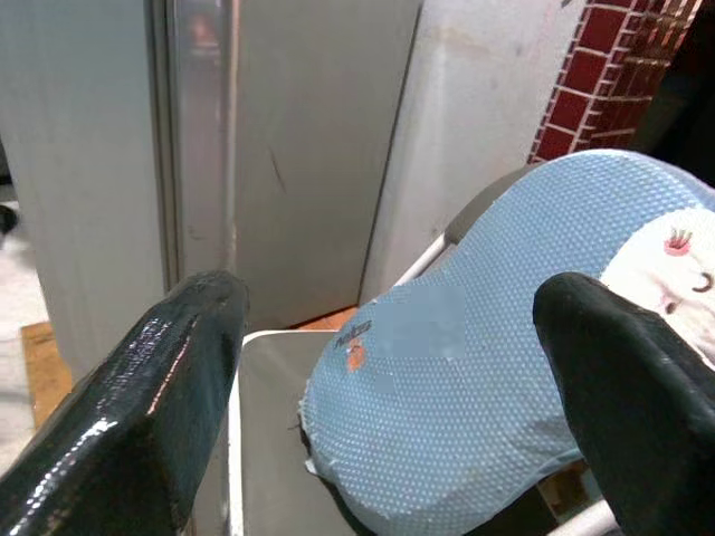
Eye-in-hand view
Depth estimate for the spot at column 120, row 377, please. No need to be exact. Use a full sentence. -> The distance between the camera and the spot at column 120, row 377 comes out to 6 cm.
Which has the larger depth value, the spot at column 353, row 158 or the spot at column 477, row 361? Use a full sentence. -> Of the spot at column 353, row 158 and the spot at column 477, row 361, the camera is farther from the spot at column 353, row 158.
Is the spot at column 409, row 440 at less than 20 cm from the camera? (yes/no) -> no
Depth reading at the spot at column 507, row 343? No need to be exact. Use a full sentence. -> The depth of the spot at column 507, row 343 is 46 cm.
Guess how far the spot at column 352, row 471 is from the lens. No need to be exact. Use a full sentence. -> The distance between the lens and the spot at column 352, row 471 is 48 cm.
